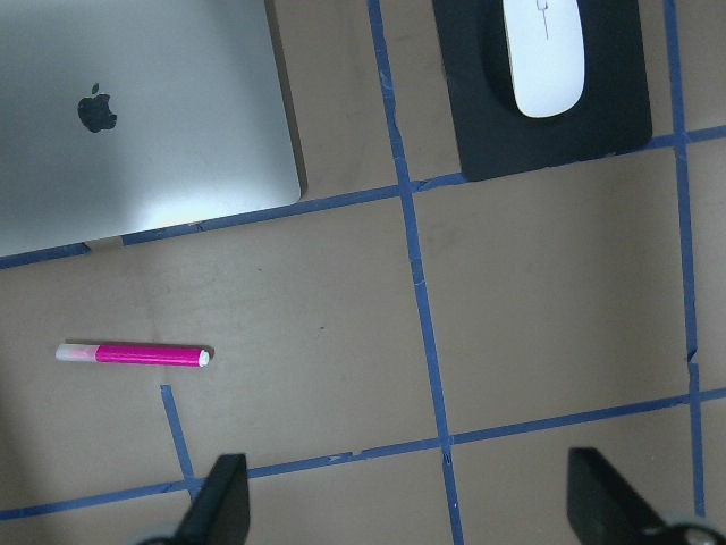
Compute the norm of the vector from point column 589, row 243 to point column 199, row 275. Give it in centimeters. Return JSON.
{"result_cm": 34.8}
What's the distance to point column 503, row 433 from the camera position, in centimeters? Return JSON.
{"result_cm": 49.8}
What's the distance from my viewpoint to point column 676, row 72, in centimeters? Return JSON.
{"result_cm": 43.9}
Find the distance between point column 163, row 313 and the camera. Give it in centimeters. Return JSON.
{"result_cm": 47.2}
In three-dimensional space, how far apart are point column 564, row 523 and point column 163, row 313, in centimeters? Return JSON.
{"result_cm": 43.5}
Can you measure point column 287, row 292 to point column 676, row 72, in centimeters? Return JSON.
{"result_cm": 38.2}
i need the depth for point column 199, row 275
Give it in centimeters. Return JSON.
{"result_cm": 46.6}
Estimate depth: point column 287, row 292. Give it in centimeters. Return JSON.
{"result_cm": 47.0}
